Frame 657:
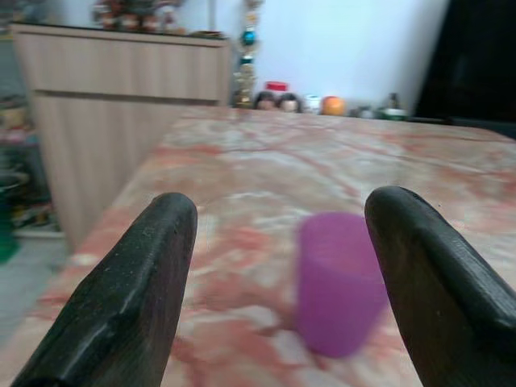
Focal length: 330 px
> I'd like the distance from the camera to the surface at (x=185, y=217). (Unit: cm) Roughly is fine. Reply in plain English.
It's 9 centimetres away.
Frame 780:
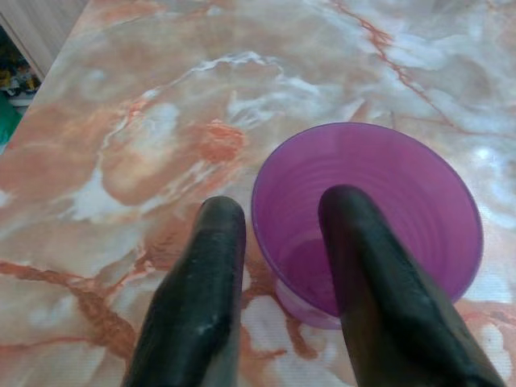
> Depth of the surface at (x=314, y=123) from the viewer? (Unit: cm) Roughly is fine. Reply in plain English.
Somewhere near 25 centimetres.
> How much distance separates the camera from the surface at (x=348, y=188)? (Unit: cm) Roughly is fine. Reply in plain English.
10 centimetres or so.
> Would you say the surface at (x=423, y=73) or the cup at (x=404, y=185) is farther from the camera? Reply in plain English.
the surface at (x=423, y=73)
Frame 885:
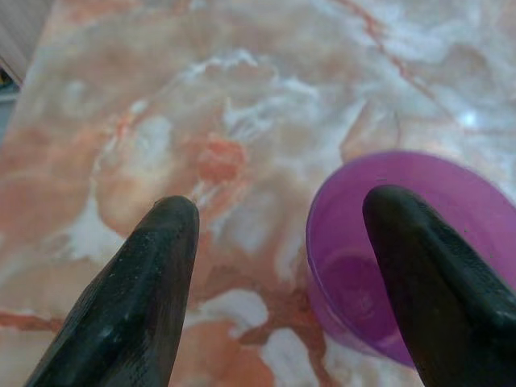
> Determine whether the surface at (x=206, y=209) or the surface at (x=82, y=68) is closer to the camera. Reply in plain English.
The closer one is the surface at (x=206, y=209).
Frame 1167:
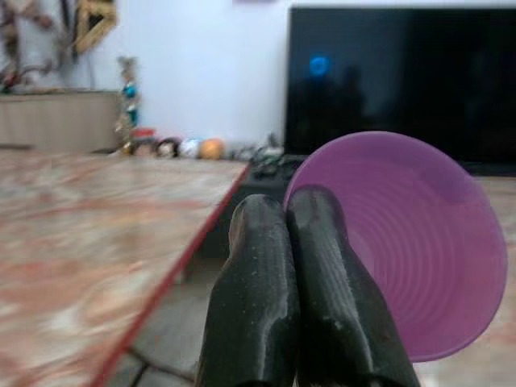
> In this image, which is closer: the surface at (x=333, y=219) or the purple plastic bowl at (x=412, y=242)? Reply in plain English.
The surface at (x=333, y=219) is closer to the camera.
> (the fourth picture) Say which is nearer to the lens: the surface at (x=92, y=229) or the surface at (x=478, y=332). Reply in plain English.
The closer one is the surface at (x=478, y=332).
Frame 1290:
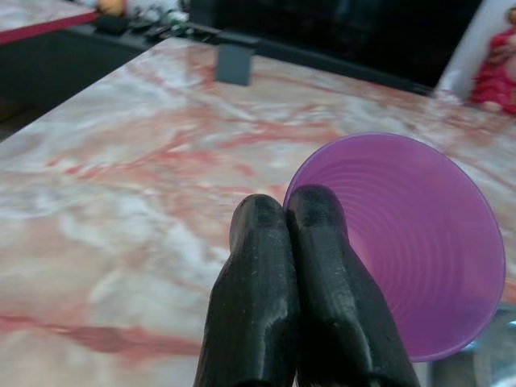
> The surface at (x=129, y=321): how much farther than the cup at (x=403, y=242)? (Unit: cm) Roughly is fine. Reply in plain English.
Around 8 centimetres deeper.
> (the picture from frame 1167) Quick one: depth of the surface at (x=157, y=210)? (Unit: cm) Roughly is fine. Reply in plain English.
Around 60 centimetres.
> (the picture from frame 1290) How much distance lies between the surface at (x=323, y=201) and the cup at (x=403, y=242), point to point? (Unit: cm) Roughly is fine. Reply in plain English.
I'd say 7 centimetres.
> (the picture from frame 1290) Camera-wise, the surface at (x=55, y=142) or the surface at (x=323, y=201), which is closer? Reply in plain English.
The surface at (x=323, y=201), I think.
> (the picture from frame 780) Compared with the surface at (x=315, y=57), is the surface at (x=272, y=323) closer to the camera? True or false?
True.
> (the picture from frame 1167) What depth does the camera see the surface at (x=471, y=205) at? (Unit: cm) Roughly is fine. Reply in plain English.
Roughly 11 centimetres.
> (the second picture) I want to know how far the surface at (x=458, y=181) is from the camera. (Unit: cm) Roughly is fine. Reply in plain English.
I'd say 11 centimetres.
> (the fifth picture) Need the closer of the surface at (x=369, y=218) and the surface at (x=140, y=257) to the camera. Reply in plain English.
The surface at (x=369, y=218), I think.
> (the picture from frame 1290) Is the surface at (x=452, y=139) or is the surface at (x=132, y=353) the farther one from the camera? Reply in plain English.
The surface at (x=452, y=139) is further away.
